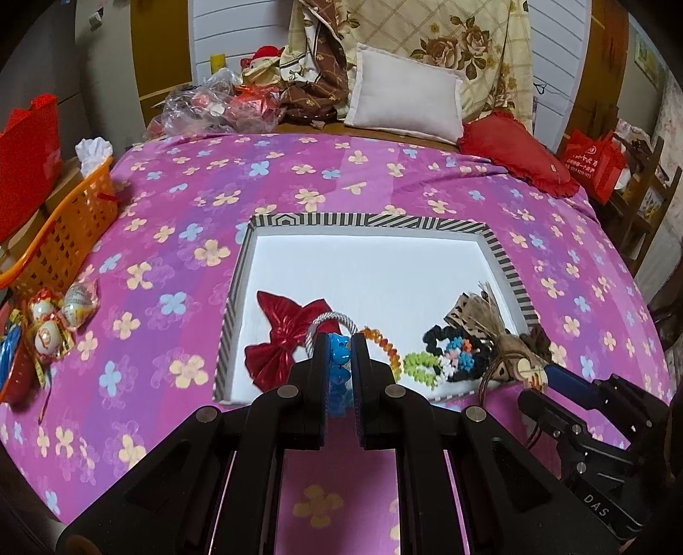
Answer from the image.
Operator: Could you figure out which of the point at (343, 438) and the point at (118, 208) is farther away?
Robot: the point at (118, 208)
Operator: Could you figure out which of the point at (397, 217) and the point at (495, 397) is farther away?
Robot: the point at (397, 217)
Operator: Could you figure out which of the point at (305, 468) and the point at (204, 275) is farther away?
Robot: the point at (204, 275)
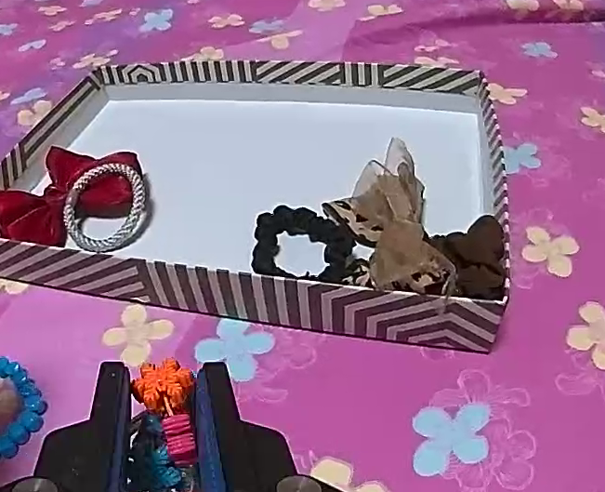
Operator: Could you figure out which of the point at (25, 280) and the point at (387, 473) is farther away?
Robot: the point at (25, 280)
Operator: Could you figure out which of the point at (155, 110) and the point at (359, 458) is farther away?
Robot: the point at (155, 110)
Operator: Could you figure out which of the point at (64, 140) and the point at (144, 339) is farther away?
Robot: the point at (64, 140)
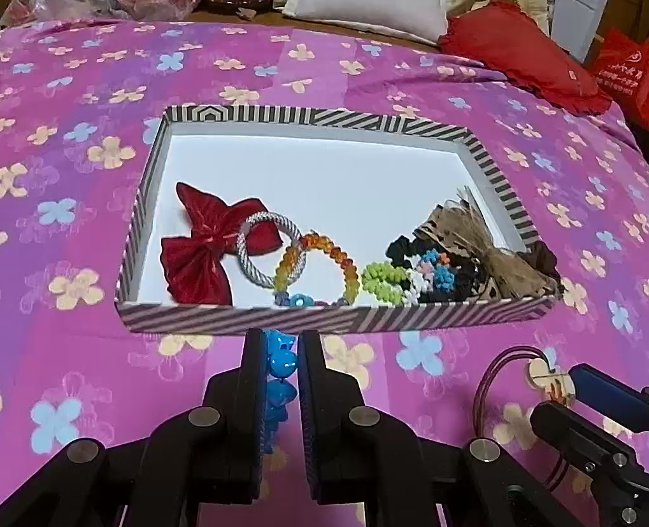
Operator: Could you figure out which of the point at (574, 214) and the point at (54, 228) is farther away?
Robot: the point at (574, 214)
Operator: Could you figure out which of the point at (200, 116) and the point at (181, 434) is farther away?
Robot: the point at (200, 116)
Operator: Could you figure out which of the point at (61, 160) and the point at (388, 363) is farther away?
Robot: the point at (61, 160)
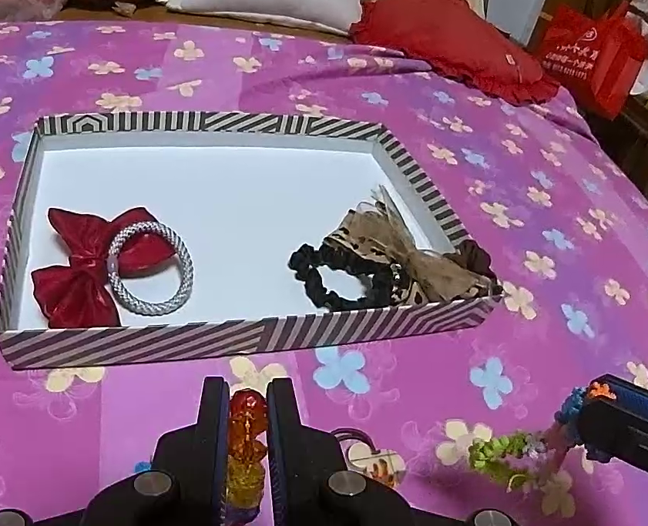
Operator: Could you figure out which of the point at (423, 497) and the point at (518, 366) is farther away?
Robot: the point at (518, 366)
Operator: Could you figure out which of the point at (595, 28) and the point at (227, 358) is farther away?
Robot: the point at (595, 28)
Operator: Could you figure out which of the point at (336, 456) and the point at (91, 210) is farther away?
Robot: the point at (91, 210)
